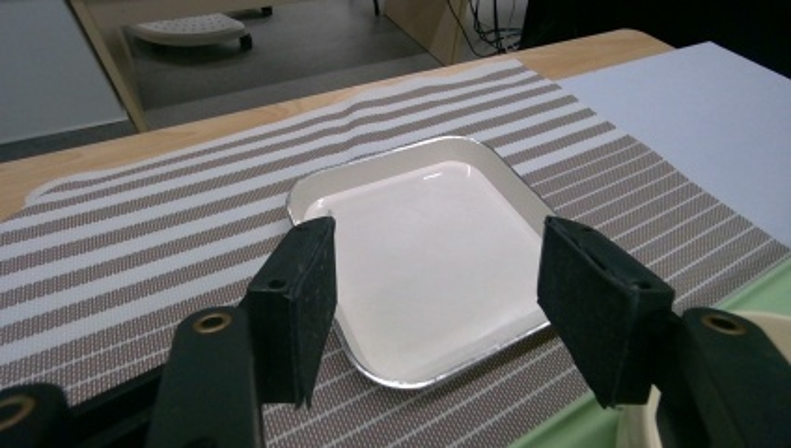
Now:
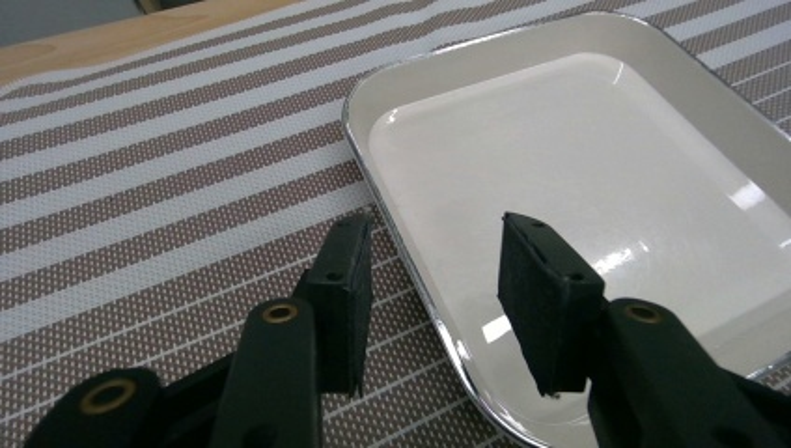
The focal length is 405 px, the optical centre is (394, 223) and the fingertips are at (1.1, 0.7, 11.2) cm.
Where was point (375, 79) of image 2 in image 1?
[309, 180]
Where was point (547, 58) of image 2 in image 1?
[424, 165]
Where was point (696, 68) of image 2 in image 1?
[511, 174]
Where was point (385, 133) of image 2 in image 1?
[315, 213]
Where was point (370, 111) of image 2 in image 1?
[305, 200]
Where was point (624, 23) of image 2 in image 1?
[470, 144]
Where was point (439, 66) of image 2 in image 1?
[352, 171]
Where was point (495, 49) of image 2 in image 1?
[388, 160]
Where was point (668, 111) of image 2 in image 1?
[499, 198]
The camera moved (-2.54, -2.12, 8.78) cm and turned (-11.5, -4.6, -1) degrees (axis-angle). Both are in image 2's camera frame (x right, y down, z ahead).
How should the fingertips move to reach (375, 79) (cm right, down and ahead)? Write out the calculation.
Match in image 1: (309, 180)
Lens distortion: small
With the camera's turn undone = (309, 180) rotated by (11.5, 4.6, 1) degrees = (341, 95)
Parallax in x = 341 - 375 = -34 px
Pixels from centre = 341 - 394 = -53 px
Depth = (focal length · move right - pixels from centre · move ahead) / parallax = (405 · (-2.54) - (-53) · 8.78) / (-34) = (-1028.7 - (-465.34)) / (-34) = -563.36 / (-34) = 16.6 cm
Right of the camera = (x - centre x) · depth / focal length = (375 - 394) · 16.6 / 405 = -0.8 cm
Down from the camera = (y - centre y) · depth / focal length = (79 - 223) · 16.6 / 405 = -5.9 cm
Offset = (right, down, depth) - fingertips = (-0.8, -5.9, 16.6) - (1.1, 0.7, 11.2) = (-1.9, -6.6, 5.4) cm
Between the fingers? no
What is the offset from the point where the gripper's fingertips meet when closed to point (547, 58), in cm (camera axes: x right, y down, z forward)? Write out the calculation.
Match in image 1: (424, 165)
Lens distortion: small
With the camera's turn undone = (424, 165) rotated by (11.5, 4.6, 1) degrees = (461, 78)
Parallax in x = 461 - 547 = -86 px
Pixels from centre = 461 - 394 = 67 px
Depth = (focal length · move right - pixels from centre · move ahead) / parallax = (405 · (-2.54) - 67 · 8.78) / (-86) = (-1028.7 - 588.26) / (-86) = -1616.96 / (-86) = 18.8 cm
Right of the camera = (x - centre x) · depth / focal length = (547 - 394) · 18.8 / 405 = 7.1 cm
Down from the camera = (y - centre y) · depth / focal length = (58 - 223) · 18.8 / 405 = -7.7 cm
Offset = (right, down, depth) - fingertips = (7.1, -7.7, 18.8) - (1.1, 0.7, 11.2) = (6.0, -8.4, 7.6) cm
Between the fingers? no
